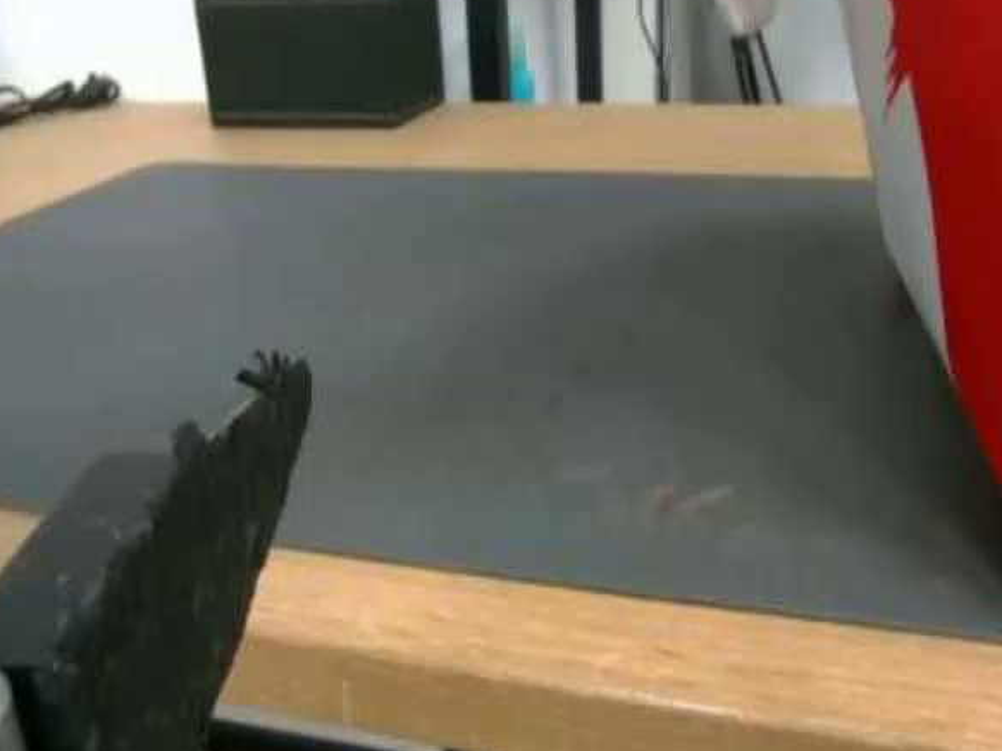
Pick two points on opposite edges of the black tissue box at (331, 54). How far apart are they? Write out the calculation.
True size: about 22.7 cm
Edges: (204, 60), (440, 50)
Size in the image = sqrt((440 - 204)^2 + (60 - 50)^2) = 236 px
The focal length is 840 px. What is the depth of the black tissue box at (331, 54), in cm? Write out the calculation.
Depth = focal length * true size / size in the image = 840 * 22.7 / 236 = 80.8 cm
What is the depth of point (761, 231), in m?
0.515
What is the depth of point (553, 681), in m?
0.244
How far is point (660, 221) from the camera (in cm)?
53.9
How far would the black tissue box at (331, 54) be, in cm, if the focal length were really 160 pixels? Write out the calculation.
Depth = focal length * true size / size in the image = 160 * 22.7 / 236 = 15.4 cm
